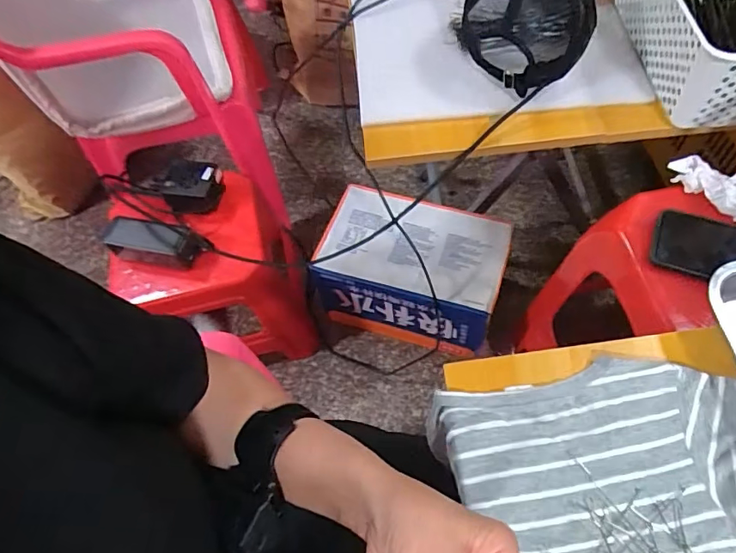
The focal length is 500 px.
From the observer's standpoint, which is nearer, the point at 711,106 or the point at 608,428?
the point at 608,428

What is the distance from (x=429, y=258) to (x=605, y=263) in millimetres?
333

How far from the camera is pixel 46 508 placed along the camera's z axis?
0.221m

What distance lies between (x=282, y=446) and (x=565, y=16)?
0.628m

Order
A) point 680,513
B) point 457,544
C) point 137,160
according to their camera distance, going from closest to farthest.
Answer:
point 457,544 → point 680,513 → point 137,160

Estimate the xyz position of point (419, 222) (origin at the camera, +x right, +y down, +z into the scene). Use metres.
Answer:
(0.099, -0.096, 0.926)

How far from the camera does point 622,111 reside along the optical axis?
24.13 inches

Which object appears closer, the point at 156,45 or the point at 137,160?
the point at 156,45

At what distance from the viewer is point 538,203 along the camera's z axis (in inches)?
45.47

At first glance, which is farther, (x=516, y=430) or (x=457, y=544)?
(x=516, y=430)

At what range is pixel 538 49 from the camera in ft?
2.268

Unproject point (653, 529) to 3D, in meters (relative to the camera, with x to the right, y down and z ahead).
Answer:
(0.210, 0.187, 0.334)

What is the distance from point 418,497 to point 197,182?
698mm

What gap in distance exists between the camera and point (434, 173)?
1232mm

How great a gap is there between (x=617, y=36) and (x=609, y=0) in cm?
11.9

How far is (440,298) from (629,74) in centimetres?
42.2

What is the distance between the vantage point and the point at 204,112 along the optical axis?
899 mm

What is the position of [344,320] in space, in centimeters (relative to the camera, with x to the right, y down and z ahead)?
(-4.3, 9.4, 102.4)

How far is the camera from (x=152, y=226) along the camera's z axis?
812mm

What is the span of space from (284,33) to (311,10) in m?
0.416

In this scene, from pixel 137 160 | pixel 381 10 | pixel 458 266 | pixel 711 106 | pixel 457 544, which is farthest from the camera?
pixel 137 160

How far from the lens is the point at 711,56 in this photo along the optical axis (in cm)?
50.4

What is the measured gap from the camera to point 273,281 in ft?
2.757
